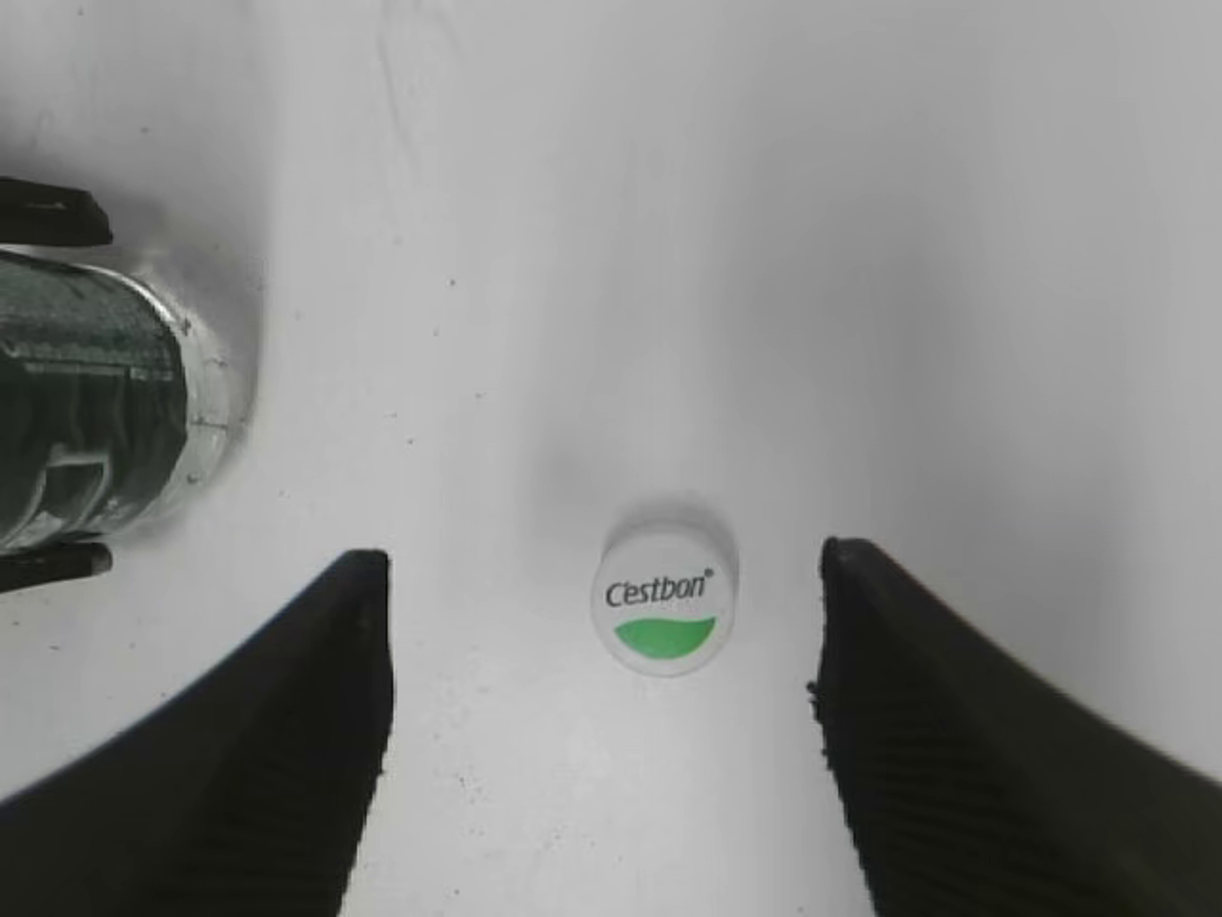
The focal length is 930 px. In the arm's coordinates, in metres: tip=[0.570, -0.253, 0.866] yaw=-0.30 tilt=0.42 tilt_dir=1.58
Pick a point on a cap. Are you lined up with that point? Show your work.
Cap: at (663, 618)
Spot straight below the gripper: (649, 531)
Offset right in the image ≈ 0.002 m
Offset up in the image ≈ -0.018 m
Image right, in the arm's axes = (cos(yaw), sin(yaw)) = (cos(-0.30), sin(-0.30)) = (0.955, -0.296)
Image up, in the arm's axes = (-sin(yaw), cos(yaw)) = (0.296, 0.955)
Move = offset right · image right + offset up · image up = 0.002 · (0.955, -0.296) + (-0.018) · (0.296, 0.955) = (-0.003, -0.018) m
Goal = tip + move = (0.570, -0.253) + (-0.003, -0.018) = (0.567, -0.271) m
Length of the move = √((-0.003)² + (-0.018)²) = 0.018 m
Lined up (within 0.02 m)? 0.018 < 0.02, so yes
